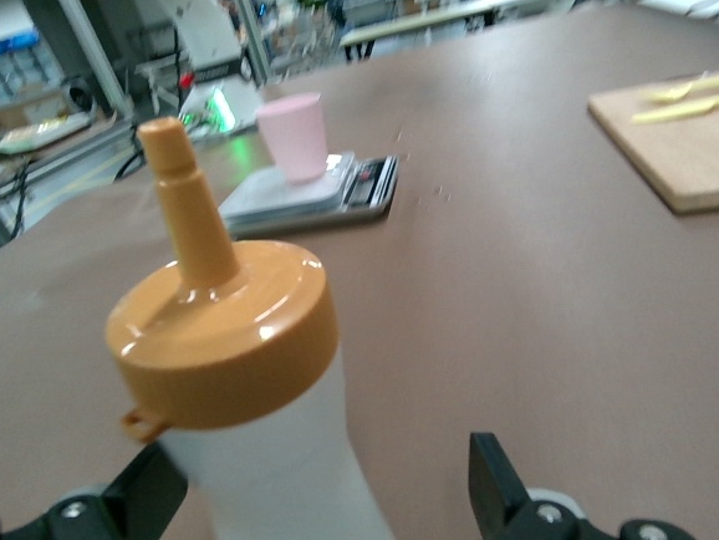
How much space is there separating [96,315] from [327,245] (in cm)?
24.0

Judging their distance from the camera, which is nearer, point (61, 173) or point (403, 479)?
point (403, 479)

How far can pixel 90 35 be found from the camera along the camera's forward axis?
1765mm

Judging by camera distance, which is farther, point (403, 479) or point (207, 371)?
point (403, 479)

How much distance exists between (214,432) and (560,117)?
26.69 inches

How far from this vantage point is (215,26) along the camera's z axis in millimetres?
998

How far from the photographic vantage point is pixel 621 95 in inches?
24.42

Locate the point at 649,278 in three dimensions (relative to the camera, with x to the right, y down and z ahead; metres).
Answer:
(0.199, 0.006, 0.326)

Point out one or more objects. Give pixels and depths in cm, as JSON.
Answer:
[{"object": "bottle", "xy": [275, 464], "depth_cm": 11.2}, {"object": "cup", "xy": [295, 137], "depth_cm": 52.2}]

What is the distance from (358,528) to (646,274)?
0.279 m

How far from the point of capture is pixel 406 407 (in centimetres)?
28.0

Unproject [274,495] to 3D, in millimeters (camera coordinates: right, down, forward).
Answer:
(-21, 56, 119)

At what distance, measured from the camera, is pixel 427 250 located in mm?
430

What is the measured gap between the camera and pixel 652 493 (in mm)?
205

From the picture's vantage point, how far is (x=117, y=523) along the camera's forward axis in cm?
11.1

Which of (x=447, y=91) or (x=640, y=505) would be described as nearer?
(x=640, y=505)

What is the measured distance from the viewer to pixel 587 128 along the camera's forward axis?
593mm

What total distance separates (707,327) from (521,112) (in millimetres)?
514
